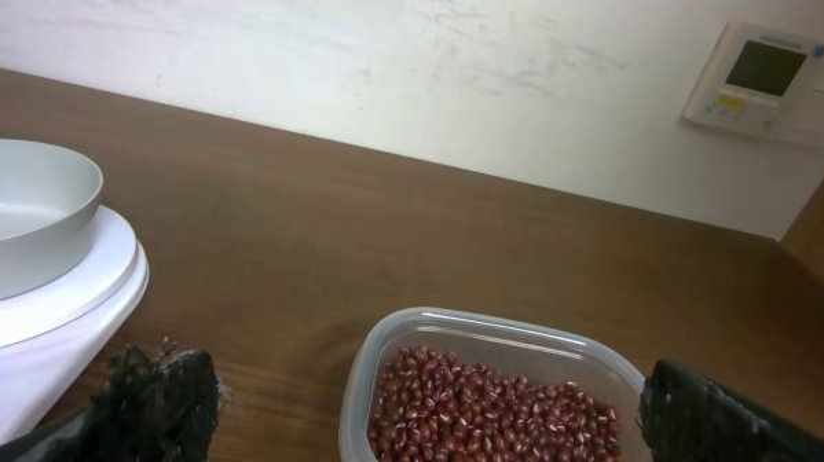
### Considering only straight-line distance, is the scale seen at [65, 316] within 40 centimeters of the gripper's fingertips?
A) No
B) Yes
B

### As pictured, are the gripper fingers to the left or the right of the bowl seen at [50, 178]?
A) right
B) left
A

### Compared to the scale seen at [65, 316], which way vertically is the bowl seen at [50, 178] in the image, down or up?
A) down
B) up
B

